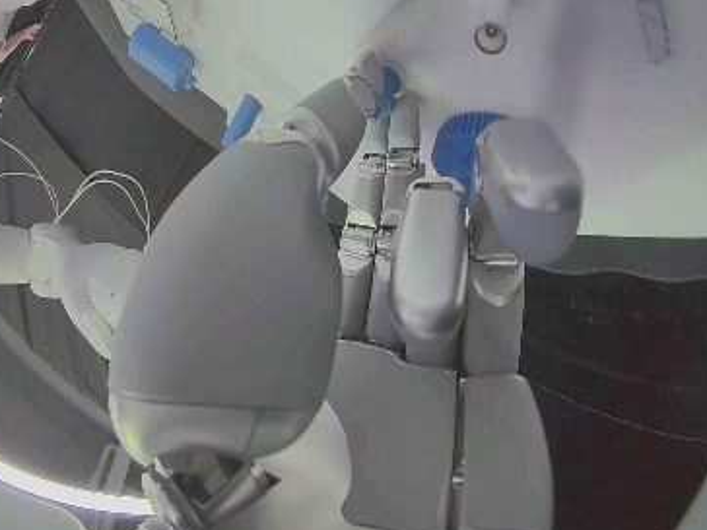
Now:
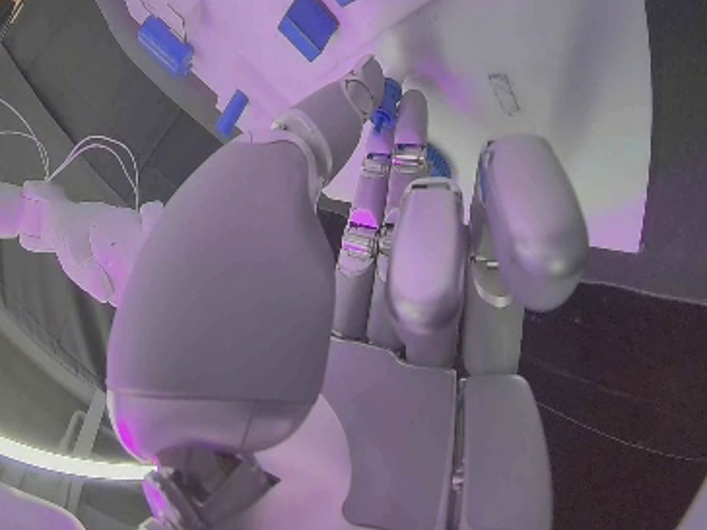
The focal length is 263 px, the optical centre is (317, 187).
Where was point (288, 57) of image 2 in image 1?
[308, 27]
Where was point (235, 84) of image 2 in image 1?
[244, 89]
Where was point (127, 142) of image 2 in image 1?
[139, 176]
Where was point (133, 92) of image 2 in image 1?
[148, 125]
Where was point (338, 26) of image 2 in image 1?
out of view
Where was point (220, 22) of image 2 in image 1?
[215, 5]
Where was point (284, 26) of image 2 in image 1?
out of view
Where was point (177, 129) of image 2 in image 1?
[195, 158]
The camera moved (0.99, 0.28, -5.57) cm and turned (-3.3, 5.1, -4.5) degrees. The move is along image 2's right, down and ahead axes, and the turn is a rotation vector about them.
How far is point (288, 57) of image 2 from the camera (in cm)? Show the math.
Same point in image 1: (308, 27)
Lens distortion: too large to triangulate
Estimated depth ≈ 16.4 cm
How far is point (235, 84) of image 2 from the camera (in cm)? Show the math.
Same point in image 1: (244, 89)
Lens distortion: too large to triangulate
Estimated depth ≈ 25.9 cm
